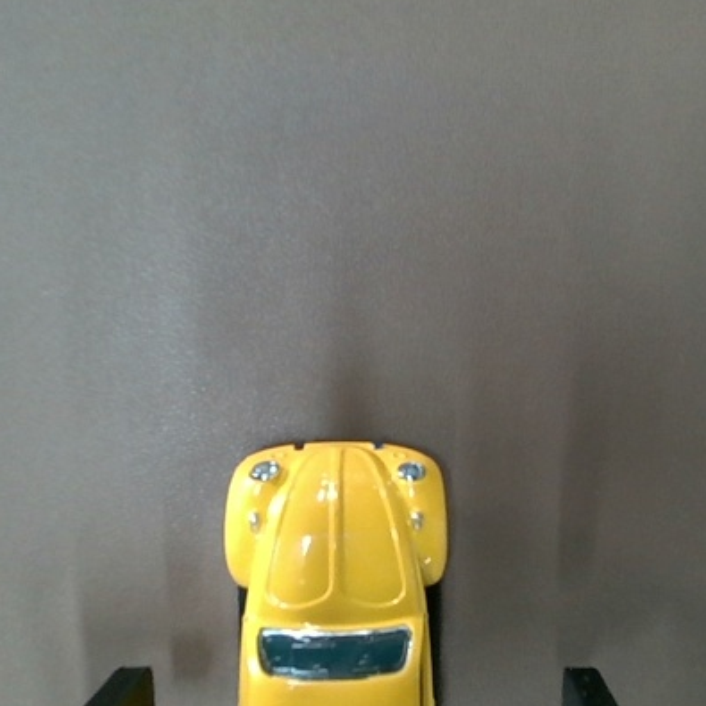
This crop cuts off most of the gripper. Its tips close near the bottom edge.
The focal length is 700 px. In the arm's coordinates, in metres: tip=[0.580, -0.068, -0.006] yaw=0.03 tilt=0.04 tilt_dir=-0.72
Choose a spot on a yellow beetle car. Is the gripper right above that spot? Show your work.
Yellow beetle car: pixel (340, 655)
Where the gripper would land: (360, 682)
Offset right in the picture ~ -0.002 m
Offset up in the picture ~ 0.019 m
Picture right, in the arm's axes = (cos(yaw), sin(yaw)) = (cos(0.03), sin(0.03)) = (1.000, 0.030)
Picture up, in the arm's axes = (-sin(yaw), cos(yaw)) = (-0.030, 1.000)
Move = offset right * picture right + offset up * picture up = -0.002 * (1.000, 0.030) + 0.019 * (-0.030, 1.000) = (-0.003, 0.019) m
Goal = tip + move = (0.580, -0.068) + (-0.003, 0.019) = (0.577, -0.049) m
Length of the move = sqrt((-0.003)**2 + 0.019**2) = 0.019 m
Lined up (within 0.02 m)? 0.019 < 0.02, so yes
